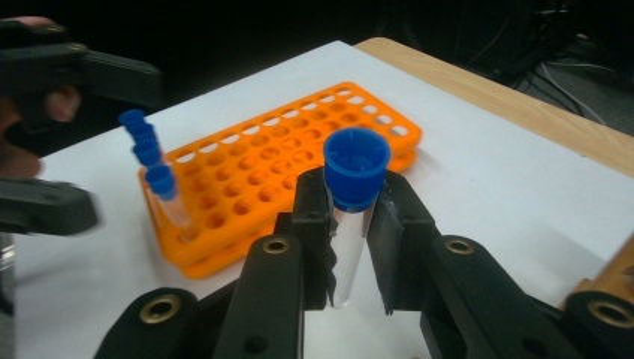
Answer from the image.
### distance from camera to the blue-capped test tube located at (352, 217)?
80 mm

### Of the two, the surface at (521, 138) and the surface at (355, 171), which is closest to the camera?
The surface at (355, 171)

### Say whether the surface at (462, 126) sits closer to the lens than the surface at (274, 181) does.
No

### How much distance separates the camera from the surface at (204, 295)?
258 mm

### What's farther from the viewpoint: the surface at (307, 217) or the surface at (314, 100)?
The surface at (314, 100)

